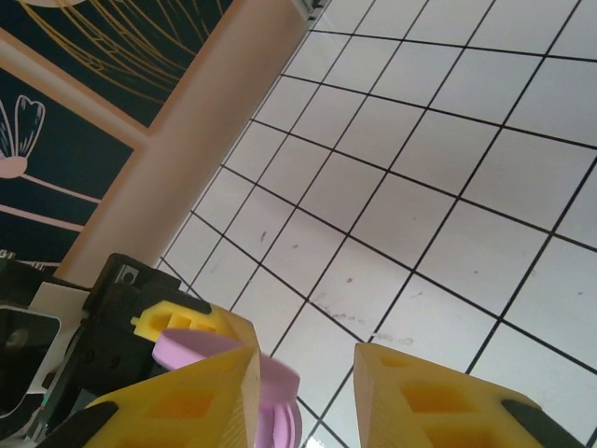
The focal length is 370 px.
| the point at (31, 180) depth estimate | 21.6 in |
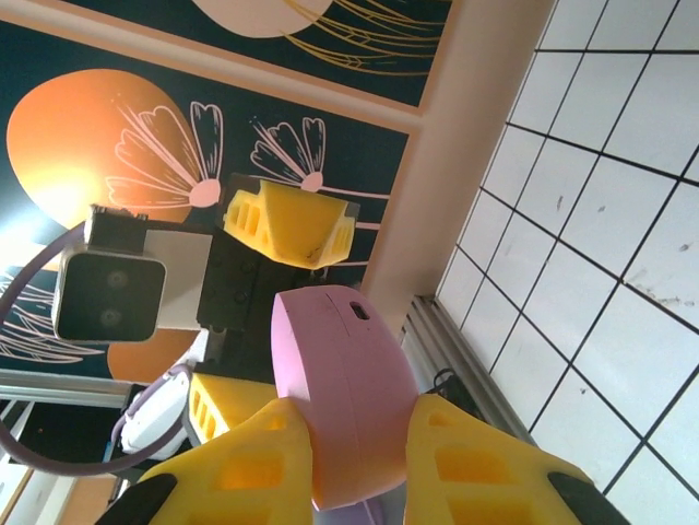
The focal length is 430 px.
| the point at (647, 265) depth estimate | 15.0 in |
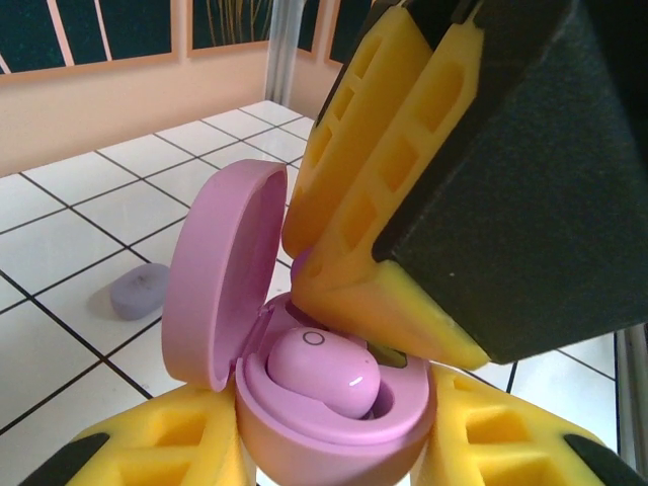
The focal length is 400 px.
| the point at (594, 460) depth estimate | 2.2 in |
